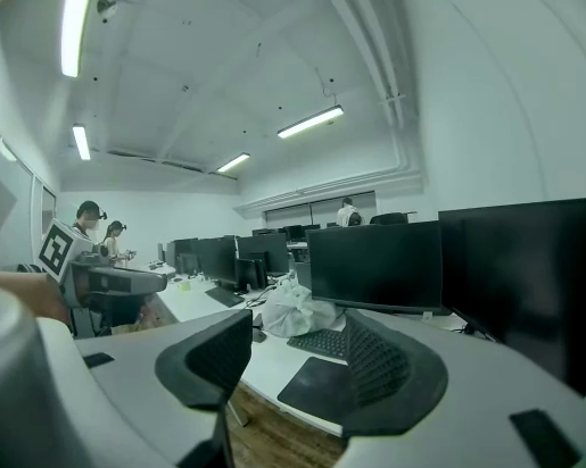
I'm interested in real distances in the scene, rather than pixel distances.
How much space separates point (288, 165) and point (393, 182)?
2559mm

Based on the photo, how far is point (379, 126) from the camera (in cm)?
281.2

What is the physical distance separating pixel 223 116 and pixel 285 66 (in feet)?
5.139

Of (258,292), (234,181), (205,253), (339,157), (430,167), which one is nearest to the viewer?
(258,292)

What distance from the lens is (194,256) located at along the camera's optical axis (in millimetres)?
2076

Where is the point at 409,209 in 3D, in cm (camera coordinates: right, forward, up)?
(232.8, 300.8, 47.5)

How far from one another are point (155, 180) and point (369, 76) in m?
5.041

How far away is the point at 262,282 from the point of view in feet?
4.287

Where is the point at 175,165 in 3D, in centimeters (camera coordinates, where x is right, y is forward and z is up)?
(-323.9, 402.2, 184.9)

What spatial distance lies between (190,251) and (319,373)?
8.933ft

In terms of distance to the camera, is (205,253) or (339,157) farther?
(339,157)

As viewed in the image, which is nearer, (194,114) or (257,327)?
(257,327)

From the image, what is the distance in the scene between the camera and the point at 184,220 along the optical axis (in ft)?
13.618

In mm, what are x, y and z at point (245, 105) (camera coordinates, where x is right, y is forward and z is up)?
(-874, 2546, 2277)

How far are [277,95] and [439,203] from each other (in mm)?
3062

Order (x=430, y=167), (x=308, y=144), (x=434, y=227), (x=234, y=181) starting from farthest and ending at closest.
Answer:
(x=234, y=181)
(x=308, y=144)
(x=430, y=167)
(x=434, y=227)

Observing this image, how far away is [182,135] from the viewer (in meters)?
3.098

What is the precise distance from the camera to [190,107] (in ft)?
7.251

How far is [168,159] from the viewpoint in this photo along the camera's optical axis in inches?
145.94

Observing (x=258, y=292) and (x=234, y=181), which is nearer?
(x=258, y=292)

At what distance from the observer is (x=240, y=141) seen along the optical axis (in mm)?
3738

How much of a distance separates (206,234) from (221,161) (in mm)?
2126

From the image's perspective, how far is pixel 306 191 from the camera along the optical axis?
4015mm
